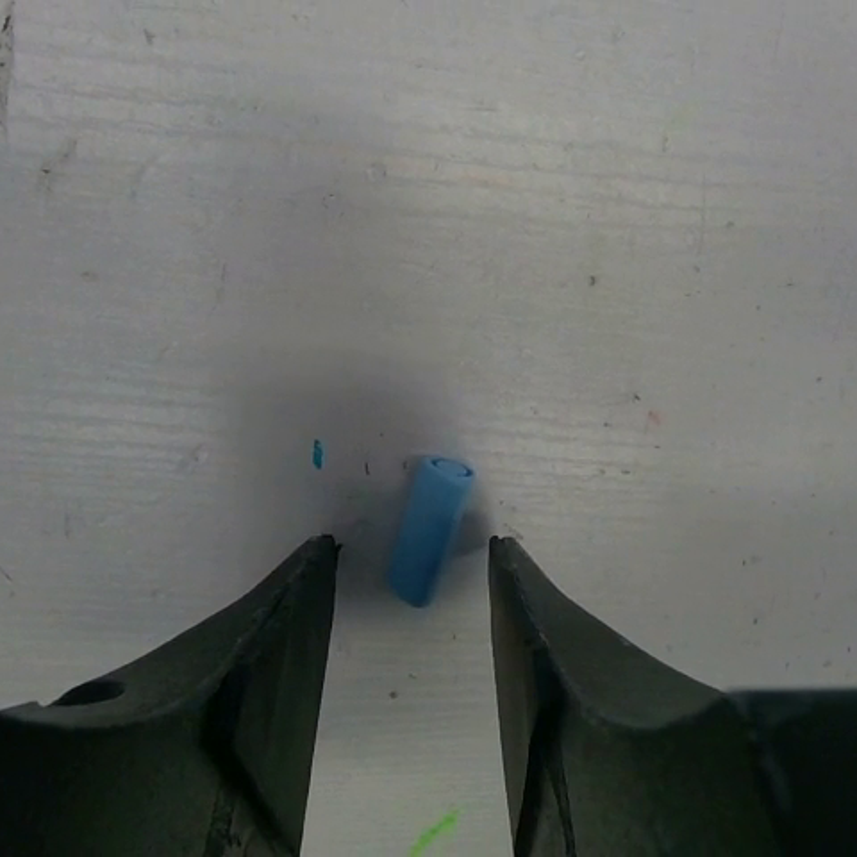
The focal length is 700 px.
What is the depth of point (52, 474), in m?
0.14
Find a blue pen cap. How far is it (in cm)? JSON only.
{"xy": [445, 481], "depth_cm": 14.3}
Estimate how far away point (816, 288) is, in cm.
15.2
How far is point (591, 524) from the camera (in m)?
0.16
